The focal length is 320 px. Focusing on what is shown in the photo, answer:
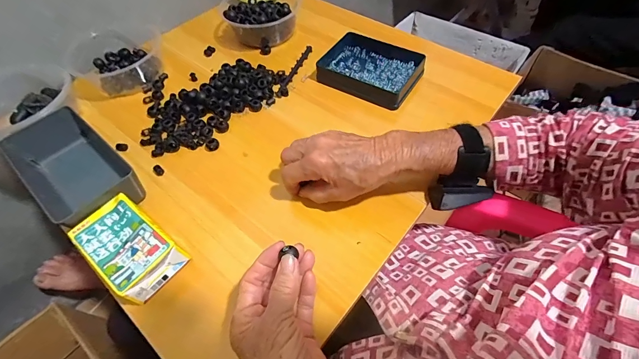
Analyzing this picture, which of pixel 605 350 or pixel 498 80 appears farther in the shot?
pixel 498 80

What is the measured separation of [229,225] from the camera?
39.2 cm

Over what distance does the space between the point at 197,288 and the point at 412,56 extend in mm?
450

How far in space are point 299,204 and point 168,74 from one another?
0.358 m

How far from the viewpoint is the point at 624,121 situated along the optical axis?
0.937 ft

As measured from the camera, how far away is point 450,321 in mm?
252

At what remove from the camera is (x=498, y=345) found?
189 mm

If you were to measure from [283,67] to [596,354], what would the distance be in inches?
20.62

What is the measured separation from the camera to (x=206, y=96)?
0.491 meters

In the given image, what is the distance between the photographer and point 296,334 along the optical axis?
0.248 metres

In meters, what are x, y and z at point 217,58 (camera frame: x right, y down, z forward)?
(-0.182, -0.217, 0.582)

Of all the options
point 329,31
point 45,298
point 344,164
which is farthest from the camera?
point 45,298

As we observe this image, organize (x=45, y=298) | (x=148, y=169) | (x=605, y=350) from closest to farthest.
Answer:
1. (x=605, y=350)
2. (x=148, y=169)
3. (x=45, y=298)

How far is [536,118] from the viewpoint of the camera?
1.087 feet

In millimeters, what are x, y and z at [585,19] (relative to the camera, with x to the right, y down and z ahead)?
(743, -447, 844)

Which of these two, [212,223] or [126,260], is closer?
[126,260]

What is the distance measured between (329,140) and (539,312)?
234 mm

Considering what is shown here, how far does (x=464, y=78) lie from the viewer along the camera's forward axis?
0.504 m

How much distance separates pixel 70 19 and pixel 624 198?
75.4cm

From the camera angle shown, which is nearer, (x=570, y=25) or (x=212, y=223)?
(x=212, y=223)

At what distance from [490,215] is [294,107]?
12.44 inches

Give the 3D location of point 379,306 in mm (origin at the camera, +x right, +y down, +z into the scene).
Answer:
(59, 125, 318)

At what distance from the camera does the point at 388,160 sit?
1.093 ft
